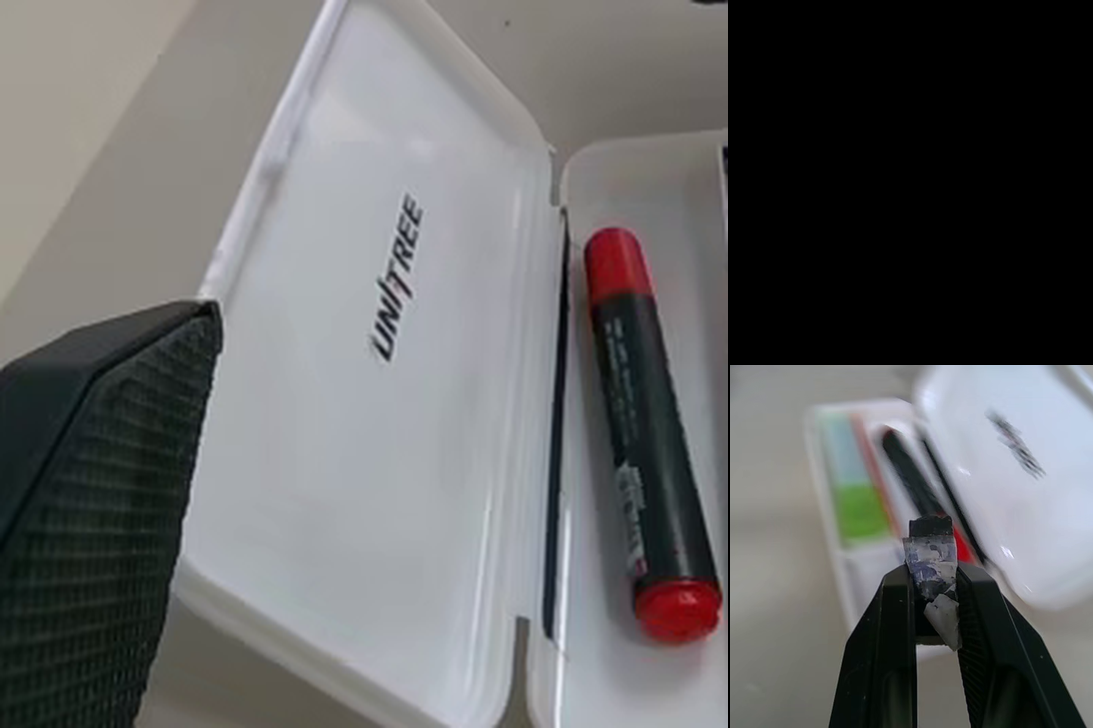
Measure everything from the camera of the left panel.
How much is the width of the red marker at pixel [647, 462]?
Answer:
~0.017 metres
